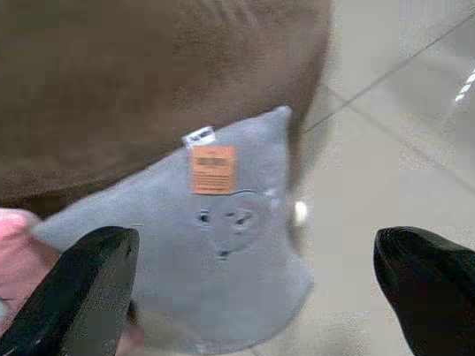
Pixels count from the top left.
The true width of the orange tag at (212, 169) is 4.5 cm.
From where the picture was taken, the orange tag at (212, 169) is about 35.7 cm away.
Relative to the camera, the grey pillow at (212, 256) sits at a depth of 39.0 cm.
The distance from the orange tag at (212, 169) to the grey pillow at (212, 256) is 9.7 cm.
